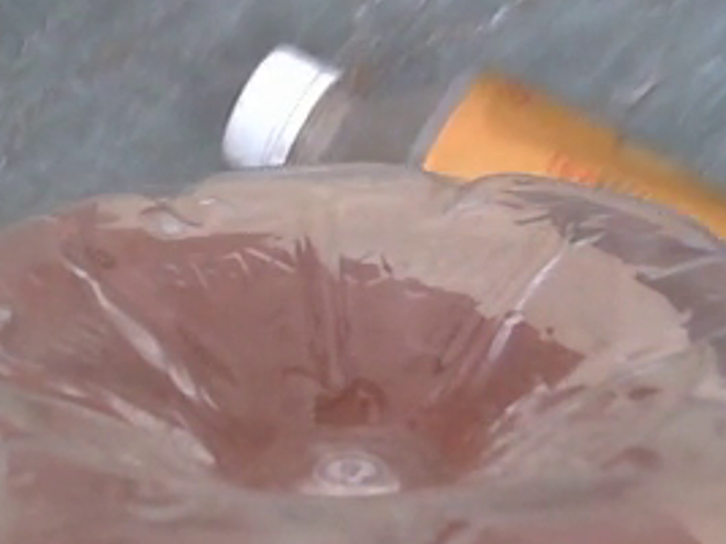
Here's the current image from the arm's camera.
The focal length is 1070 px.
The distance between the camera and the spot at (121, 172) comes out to 29 centimetres.
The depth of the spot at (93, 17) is 30 centimetres.
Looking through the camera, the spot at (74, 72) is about 29 centimetres away.
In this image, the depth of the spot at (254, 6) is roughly 30 centimetres.
